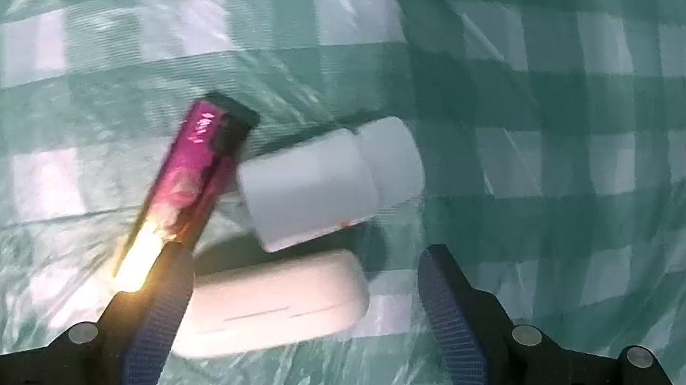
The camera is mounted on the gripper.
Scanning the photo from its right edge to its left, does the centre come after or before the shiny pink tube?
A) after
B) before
B)
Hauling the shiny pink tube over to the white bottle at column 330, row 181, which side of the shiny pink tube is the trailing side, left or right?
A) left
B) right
A)
